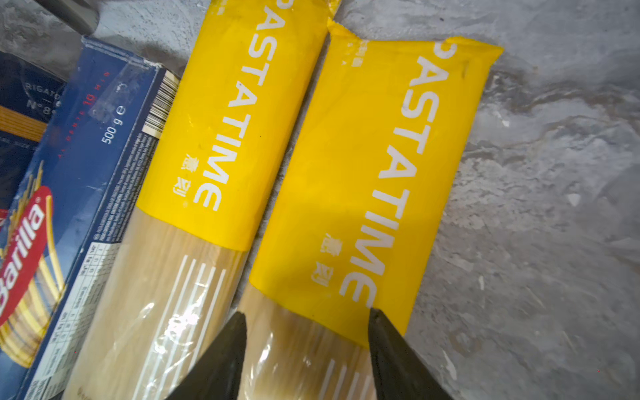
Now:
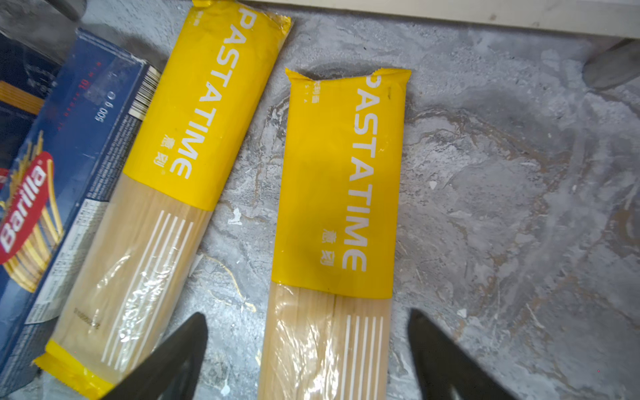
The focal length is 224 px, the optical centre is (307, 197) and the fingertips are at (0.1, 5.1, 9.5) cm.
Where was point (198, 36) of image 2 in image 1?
[224, 26]
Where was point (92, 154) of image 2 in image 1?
[99, 185]
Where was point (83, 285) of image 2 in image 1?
[91, 352]
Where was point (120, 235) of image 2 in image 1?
[133, 289]
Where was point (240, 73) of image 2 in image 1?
[279, 66]
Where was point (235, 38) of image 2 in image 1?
[271, 23]
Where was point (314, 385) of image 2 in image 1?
out of view
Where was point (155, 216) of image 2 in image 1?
[176, 263]
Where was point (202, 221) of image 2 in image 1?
[236, 266]
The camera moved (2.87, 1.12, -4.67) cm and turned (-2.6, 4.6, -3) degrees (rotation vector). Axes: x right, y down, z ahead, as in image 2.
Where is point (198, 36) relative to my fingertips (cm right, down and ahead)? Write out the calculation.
Match in image 1: (224, 26)
Lens distortion: small
Corrected for the turn = (224, 26) rotated by (2.6, -4.6, 3) degrees = (209, -2)
Parallax in y = -2 - 36 = -38 px
Pixels from centre = -2 - 197 = -199 px
Depth = (focal length × move down - pixels from centre × move ahead) / parallax = (224 × 1.12 - (-199) × (-4.67)) / (-38) = (250.88 - 929.33) / (-38) = -678.45 / (-38) = 17.9 cm
Right of the camera ≈ -8.6 cm
Down from the camera ≈ -12.1 cm
Offset = (right, down, depth) - fingertips = (-8.6, -12.1, 17.9) - (0.1, 5.1, 9.5) = (-8.7, -17.2, 8.4) cm
Between the fingers? no
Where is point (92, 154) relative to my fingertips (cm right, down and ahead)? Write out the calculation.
Match in image 1: (99, 185)
Lens distortion: small
Corrected for the turn = (99, 185) rotated by (2.6, -4.6, 3) degrees = (63, 161)
Parallax in x = 63 - 92 = -29 px
Pixels from centre = 63 - 307 = -244 px
Depth = (focal length × move right - pixels from centre × move ahead) / parallax = (224 × 2.87 - (-244) × (-4.67)) / (-29) = (642.88 - 1139.48) / (-29) = -496.6 / (-29) = 17.1 cm
Right of the camera ≈ -16.4 cm
Down from the camera ≈ -3.1 cm
Offset = (right, down, depth) - fingertips = (-16.4, -3.1, 17.1) - (0.1, 5.1, 9.5) = (-16.5, -8.2, 7.6) cm
Between the fingers? no
